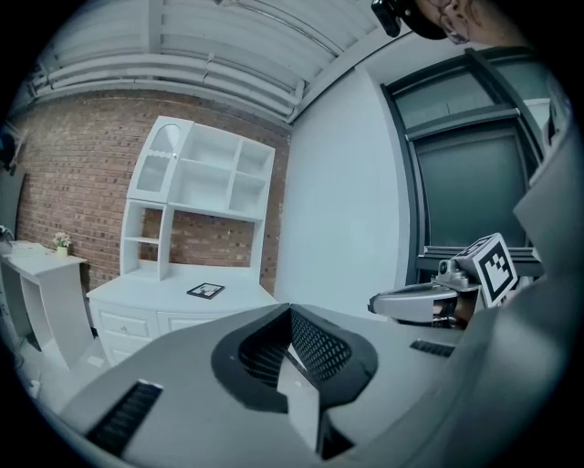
### Pixel (272,315) and pixel (195,130): which one is nearer to the camera?
pixel (272,315)

### Distance of pixel (330,269) from the lens in cm? Round it. Digits only.
87

### In this picture, how far from the camera is pixel (221,204) in cm? Round it. Digits only.
111

### Please give distance of pixel (250,276) from pixel (221,204). I need it in cm. Round it. Digits only.
69

### Say the depth of pixel (328,142). I need it in cm. Round it. Digits only.
102

### Which is closer to the camera if you compare pixel (206,212) and pixel (250,276)?
pixel (206,212)

### How far from pixel (328,142) is pixel (206,212) in cm? Round it. Digits only.
112

